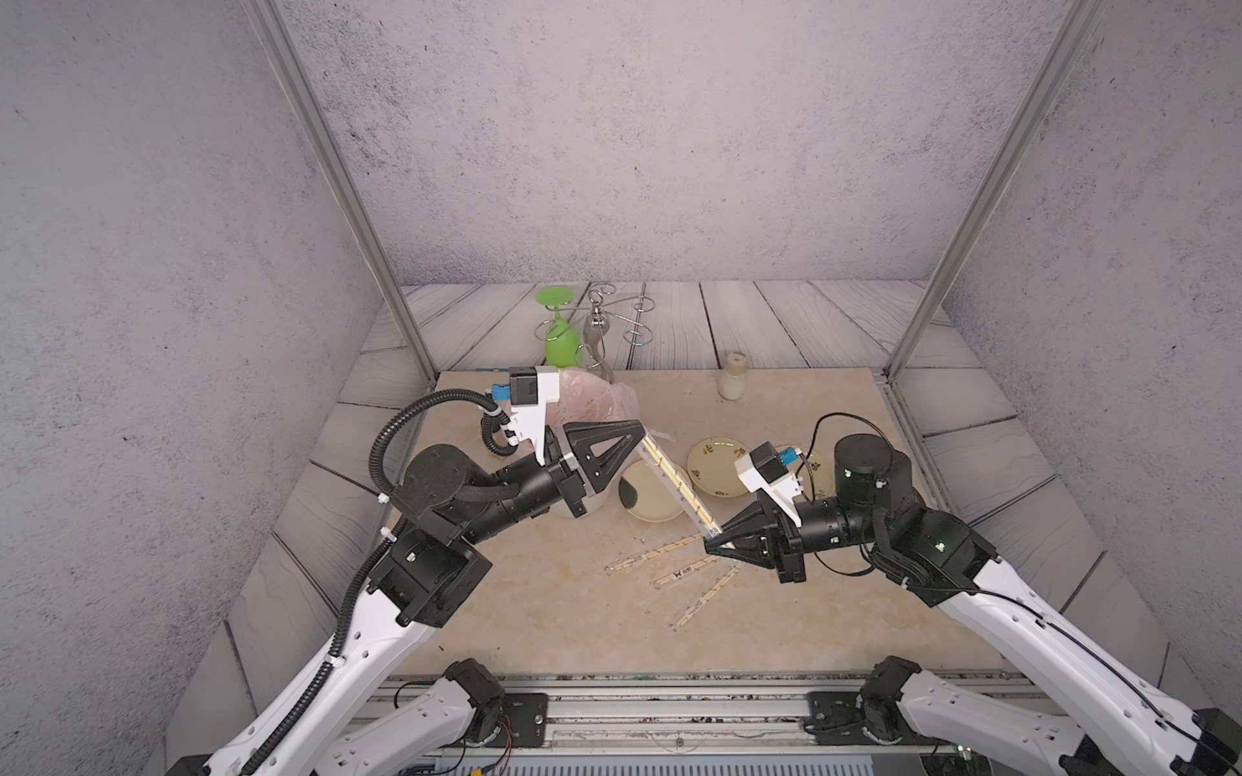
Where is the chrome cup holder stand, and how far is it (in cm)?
(598, 313), 92.4 cm
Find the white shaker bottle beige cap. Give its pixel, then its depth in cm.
(732, 384), 116.6 cm
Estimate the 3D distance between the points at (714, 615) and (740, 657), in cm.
7.6
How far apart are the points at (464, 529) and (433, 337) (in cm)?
87.0
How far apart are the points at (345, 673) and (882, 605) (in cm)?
82.5
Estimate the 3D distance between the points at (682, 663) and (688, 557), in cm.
18.3
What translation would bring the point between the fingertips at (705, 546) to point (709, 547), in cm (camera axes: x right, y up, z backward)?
0.4, 0.1, 0.5
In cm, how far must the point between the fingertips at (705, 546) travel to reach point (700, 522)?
3.3
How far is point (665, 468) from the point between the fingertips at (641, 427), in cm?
5.5
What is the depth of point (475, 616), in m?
0.86
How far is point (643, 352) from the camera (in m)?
1.23
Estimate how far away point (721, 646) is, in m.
0.82
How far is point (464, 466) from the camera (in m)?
0.41
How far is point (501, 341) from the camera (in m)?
1.19
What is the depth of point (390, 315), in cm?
109.4
